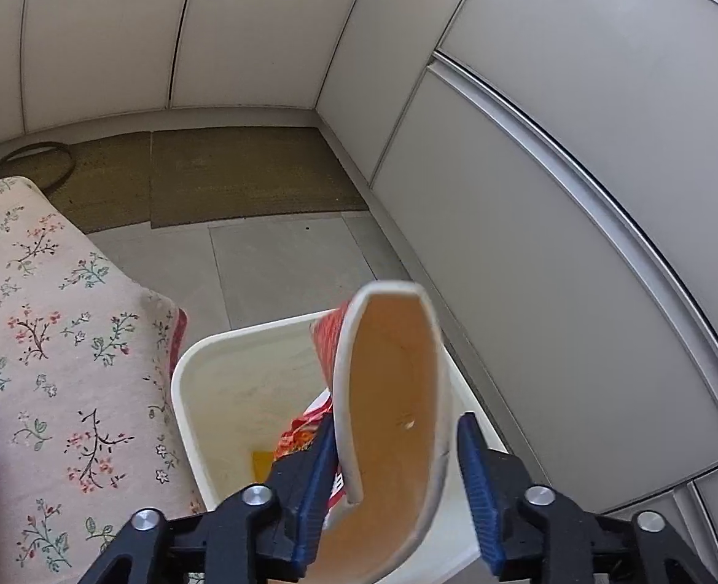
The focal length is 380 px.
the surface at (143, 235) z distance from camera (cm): 64.4
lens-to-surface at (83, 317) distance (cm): 24.3
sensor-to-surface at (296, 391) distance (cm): 37.5
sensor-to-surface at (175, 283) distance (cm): 60.4
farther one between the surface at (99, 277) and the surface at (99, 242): surface at (99, 242)
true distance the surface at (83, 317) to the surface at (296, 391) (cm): 22.2
